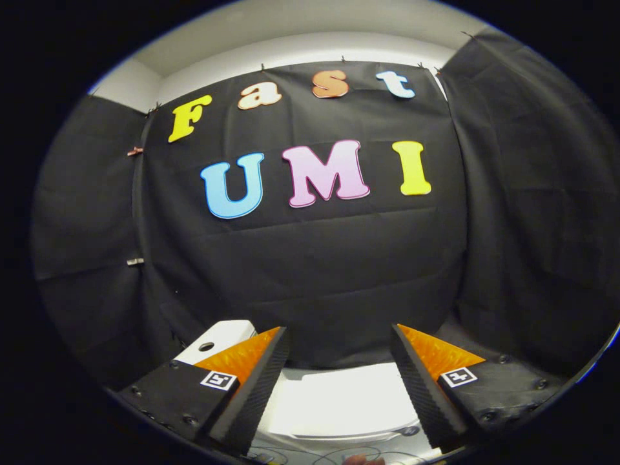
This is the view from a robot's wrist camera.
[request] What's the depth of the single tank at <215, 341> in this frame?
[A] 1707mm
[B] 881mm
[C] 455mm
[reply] [C]
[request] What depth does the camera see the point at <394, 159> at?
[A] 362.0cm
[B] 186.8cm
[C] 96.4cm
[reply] [C]
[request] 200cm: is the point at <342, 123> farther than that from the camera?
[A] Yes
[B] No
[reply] [B]
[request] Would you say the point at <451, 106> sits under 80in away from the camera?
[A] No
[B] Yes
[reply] [B]
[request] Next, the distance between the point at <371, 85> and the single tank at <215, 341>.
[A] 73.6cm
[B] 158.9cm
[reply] [B]
